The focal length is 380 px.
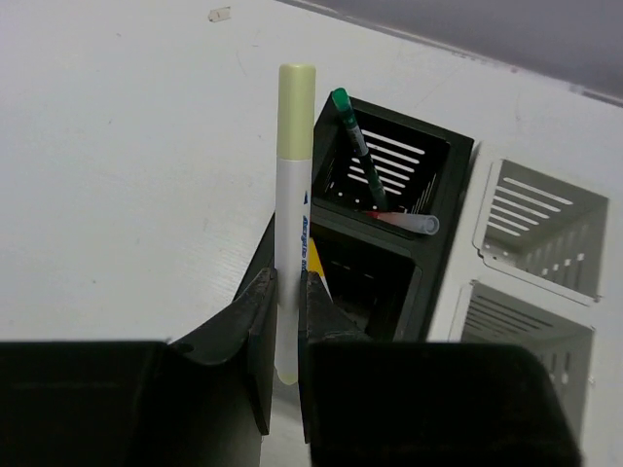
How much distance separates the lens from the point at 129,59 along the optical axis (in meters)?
0.44

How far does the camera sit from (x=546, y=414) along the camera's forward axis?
0.101ft

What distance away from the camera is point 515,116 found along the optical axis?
1.438 feet

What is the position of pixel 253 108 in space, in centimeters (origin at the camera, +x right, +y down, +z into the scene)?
(-5.6, -14.3, 42.5)

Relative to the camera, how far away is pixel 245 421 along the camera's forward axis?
0.06 metres

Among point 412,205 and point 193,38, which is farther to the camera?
point 193,38

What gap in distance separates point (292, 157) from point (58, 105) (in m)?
0.41

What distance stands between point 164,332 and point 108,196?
151 millimetres

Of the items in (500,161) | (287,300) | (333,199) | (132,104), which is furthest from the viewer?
(132,104)

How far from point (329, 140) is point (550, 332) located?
0.19 meters

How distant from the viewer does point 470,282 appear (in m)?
0.23

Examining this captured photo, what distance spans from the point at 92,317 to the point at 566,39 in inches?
23.07

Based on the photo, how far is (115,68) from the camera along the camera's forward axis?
1.438 ft

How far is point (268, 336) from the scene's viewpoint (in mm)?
97

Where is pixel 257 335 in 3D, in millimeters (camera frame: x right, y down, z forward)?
(-10, 21, 84)

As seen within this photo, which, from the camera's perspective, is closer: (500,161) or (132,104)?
(500,161)

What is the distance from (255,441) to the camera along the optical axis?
7.5 centimetres
